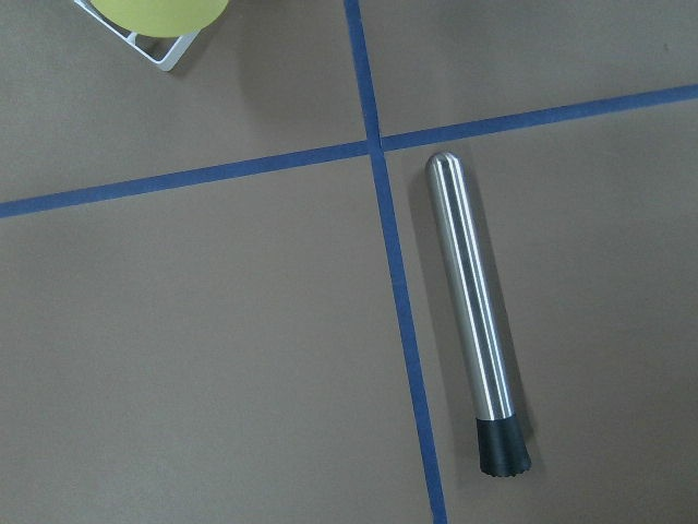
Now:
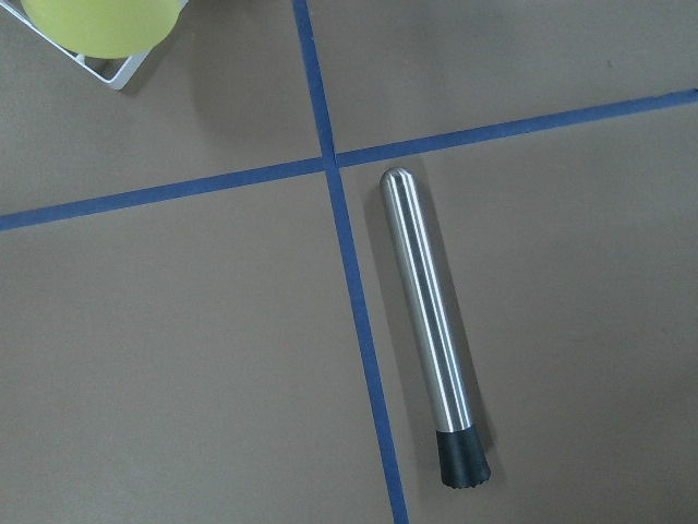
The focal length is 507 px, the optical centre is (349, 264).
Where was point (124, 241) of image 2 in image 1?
[171, 221]
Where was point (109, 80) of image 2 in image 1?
[159, 61]
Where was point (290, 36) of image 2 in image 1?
[338, 18]
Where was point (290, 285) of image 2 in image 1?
[333, 268]
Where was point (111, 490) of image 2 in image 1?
[155, 464]
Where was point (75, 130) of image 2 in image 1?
[125, 111]
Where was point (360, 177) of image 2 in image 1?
[405, 161]
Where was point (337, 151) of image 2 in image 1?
[382, 134]
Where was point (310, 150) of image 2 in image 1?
[355, 133]
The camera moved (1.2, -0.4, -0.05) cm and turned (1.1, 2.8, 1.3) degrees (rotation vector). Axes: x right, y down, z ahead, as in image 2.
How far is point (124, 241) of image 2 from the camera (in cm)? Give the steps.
Match in image 1: (171, 221)
Lens distortion: small
Without the rotation = (171, 221) rotated by (-1.1, -2.8, -1.3) degrees = (142, 234)
Shift in x = 142 - 124 = 18 px
Pixels from centre = 142 - 349 = -207 px
Depth = (focal length * move right - pixels from centre * move ahead) / shift = (507 * 1.2 - (-207) * (-0.05)) / 18 = (608.4 - 10.35) / 18 = 598.05 / 18 = 33.2 cm
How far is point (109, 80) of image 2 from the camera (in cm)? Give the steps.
Match in image 1: (159, 61)
Lens distortion: small
Without the rotation = (159, 61) rotated by (-1.1, -2.8, -1.3) degrees = (127, 73)
Shift in x = 127 - 109 = 18 px
Pixels from centre = 127 - 349 = -222 px
Depth = (focal length * move right - pixels from centre * move ahead) / shift = (507 * 1.2 - (-222) * (-0.05)) / 18 = (608.4 - 11.1) / 18 = 597.3 / 18 = 33.2 cm
